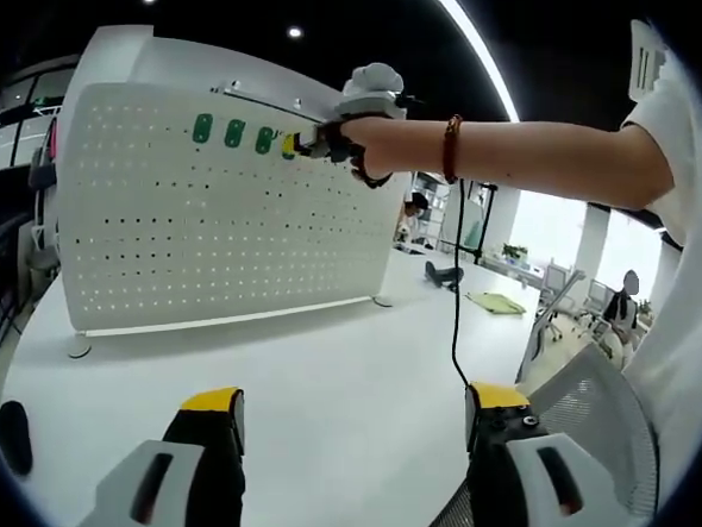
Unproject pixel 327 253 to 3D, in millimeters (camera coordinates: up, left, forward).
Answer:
(20, 48, 522)

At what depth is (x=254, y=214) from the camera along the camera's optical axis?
381 mm

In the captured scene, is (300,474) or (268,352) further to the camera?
(268,352)

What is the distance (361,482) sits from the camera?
0.577ft

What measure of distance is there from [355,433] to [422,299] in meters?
0.582

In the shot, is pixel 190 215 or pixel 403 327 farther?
pixel 403 327

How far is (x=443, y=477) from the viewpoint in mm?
184

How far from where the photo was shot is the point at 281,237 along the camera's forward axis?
43.2cm

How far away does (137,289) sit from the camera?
272mm

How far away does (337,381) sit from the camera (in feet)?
1.083

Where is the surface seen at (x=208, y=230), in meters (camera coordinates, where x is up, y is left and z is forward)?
(0.052, 0.215, 0.336)

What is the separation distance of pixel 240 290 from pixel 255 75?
9.636ft

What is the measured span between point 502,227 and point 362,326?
18.135ft

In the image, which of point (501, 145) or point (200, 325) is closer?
point (501, 145)

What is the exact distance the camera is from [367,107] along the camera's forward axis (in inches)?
9.69

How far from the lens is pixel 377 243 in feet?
2.049

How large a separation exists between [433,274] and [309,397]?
770 millimetres
